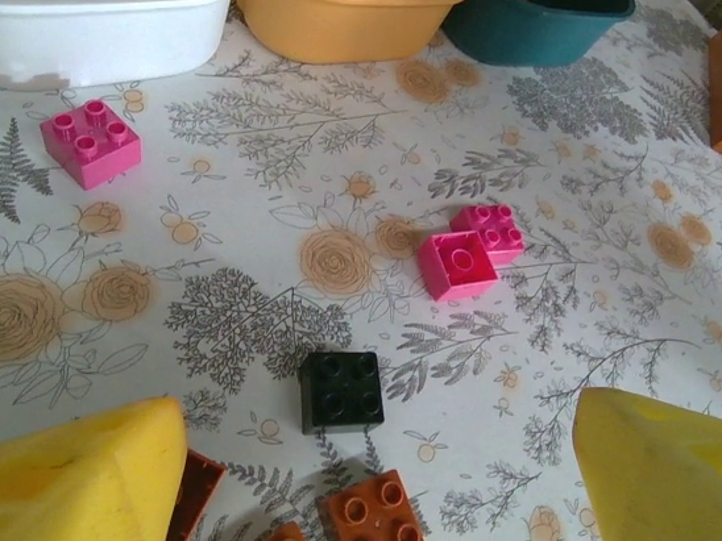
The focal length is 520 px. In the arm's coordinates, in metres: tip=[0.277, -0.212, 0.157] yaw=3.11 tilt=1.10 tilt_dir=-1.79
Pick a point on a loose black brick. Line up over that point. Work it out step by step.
Loose black brick: at (341, 388)
Spot straight below the gripper: (257, 512)
Gap right in the image ≈ 0.028 m
Gap up in the image ≈ 0.046 m
Image right, in the arm's axes = (cos(yaw), sin(yaw)) = (cos(3.11), sin(3.11)) = (-1.000, 0.032)
Image up, in the arm's axes = (-sin(yaw), cos(yaw)) = (-0.032, -1.000)
Move = gap right × image right + gap up × image up = 0.028 × (-1.000, 0.032) + 0.046 × (-0.032, -1.000) = (-0.029, -0.045) m
Goal = tip + move = (0.277, -0.212) + (-0.029, -0.045) = (0.248, -0.257) m
Length of the move = √((-0.029)² + (-0.045)²) = 0.054 m
Lined up already (within 0.02 m)? 0.054 ≥ 0.02, so no
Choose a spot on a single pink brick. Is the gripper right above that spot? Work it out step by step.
Single pink brick: at (91, 141)
Spot straight below the gripper: (257, 512)
Gap right in the image ≈ -0.099 m
Gap up in the image ≈ 0.146 m
Image right, in the arm's axes = (cos(yaw), sin(yaw)) = (cos(3.11), sin(3.11)) = (-1.000, 0.032)
Image up, in the arm's axes = (-sin(yaw), cos(yaw)) = (-0.032, -1.000)
Move = gap right × image right + gap up × image up = -0.099 × (-1.000, 0.032) + 0.146 × (-0.032, -1.000) = (0.094, -0.149) m
Goal = tip + move = (0.277, -0.212) + (0.094, -0.149) = (0.371, -0.361) m
Length of the move = √(0.094² + (-0.149)²) = 0.176 m
Lined up (within 0.02 m)? 0.176 ≥ 0.02, so no
